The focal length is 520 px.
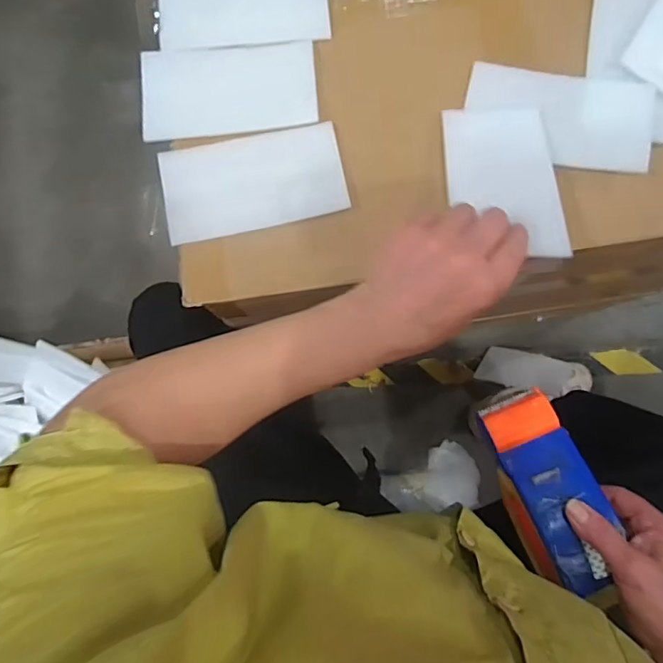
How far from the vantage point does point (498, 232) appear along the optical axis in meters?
0.304

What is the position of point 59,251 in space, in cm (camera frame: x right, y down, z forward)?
(-53.4, -15.8, 103.6)

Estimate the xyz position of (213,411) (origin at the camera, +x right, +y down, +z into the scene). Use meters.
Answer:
(-0.066, 0.045, 0.297)

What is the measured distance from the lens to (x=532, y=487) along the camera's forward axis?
39.1 centimetres

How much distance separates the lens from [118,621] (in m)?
0.193

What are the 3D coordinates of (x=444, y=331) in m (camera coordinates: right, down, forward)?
(0.066, 0.000, 0.301)

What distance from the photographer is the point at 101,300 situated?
1.045 metres

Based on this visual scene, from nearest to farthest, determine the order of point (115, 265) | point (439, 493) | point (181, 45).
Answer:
point (181, 45) < point (439, 493) < point (115, 265)

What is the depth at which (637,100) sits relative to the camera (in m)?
0.392

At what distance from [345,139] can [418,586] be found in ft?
1.058

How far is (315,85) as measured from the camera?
16.75 inches

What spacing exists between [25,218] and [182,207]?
2.639 feet

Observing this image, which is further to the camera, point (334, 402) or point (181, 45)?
point (334, 402)

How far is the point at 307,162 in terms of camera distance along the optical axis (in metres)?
0.409

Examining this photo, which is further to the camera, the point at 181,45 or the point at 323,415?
the point at 323,415

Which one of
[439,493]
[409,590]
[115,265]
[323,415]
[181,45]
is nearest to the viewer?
[409,590]

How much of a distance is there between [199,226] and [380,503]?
0.334 metres

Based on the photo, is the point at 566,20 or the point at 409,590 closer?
the point at 409,590

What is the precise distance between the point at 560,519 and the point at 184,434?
0.905ft

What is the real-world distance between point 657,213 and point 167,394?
38.3 centimetres

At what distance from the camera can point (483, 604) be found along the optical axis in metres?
0.285

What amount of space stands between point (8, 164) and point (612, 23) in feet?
3.543

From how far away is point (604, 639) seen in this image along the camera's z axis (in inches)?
11.18
